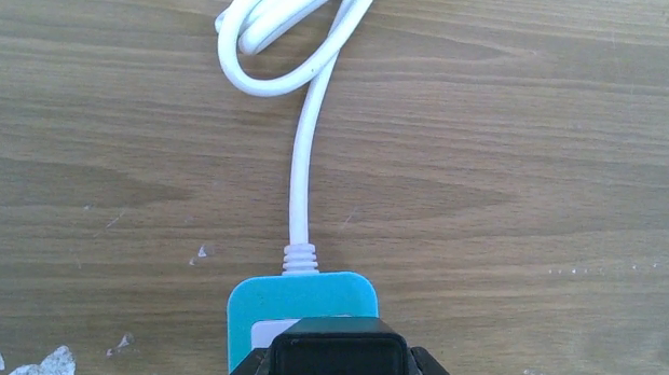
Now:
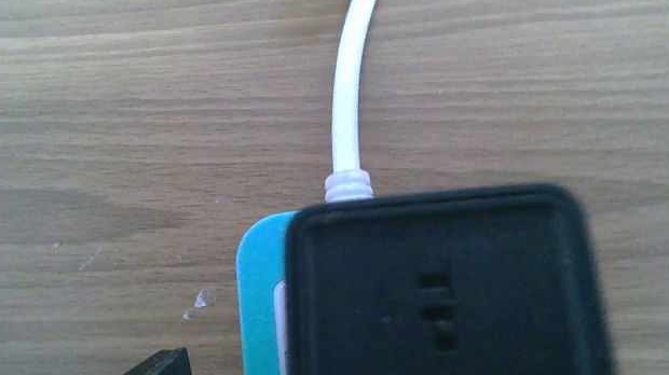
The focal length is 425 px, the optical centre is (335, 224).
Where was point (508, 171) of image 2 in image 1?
[413, 178]
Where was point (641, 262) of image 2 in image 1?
[486, 239]
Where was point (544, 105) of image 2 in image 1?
[438, 136]
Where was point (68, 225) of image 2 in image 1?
[96, 193]
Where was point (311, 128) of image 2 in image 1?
[285, 138]
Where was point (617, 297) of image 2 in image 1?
[471, 259]
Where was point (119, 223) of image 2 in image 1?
[138, 194]
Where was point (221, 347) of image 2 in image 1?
[217, 284]
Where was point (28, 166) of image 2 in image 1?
[61, 145]
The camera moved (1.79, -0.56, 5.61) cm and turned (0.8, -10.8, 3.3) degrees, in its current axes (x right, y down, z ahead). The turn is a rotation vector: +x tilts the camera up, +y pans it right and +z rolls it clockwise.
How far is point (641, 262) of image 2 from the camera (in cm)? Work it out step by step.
Same point in image 1: (486, 239)
Lens distortion: small
Without the rotation = (486, 239) rotated by (-0.8, 10.8, -3.3) degrees = (585, 235)
Disparity in x = 585 - 641 = -56 px
Pixels from centre = 585 - 335 = 250 px
Depth = (focal length * move right - pixels from centre * move ahead) / disparity = (425 * 1.79 - 250 * 5.61) / (-56) = (760.75 - 1402.5) / (-56) = -641.75 / (-56) = 11.5 cm
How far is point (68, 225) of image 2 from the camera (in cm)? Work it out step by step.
Same point in image 1: (96, 193)
Lens distortion: small
Without the rotation = (96, 193) rotated by (-0.8, 10.8, -3.3) degrees = (191, 212)
Disparity in x = 191 - 68 = 123 px
Pixels from centre = 191 - 335 = -144 px
Depth = (focal length * move right - pixels from centre * move ahead) / disparity = (425 * 1.79 - (-144) * 5.61) / 123 = (760.75 - (-807.84)) / 123 = 1568.59 / 123 = 12.8 cm
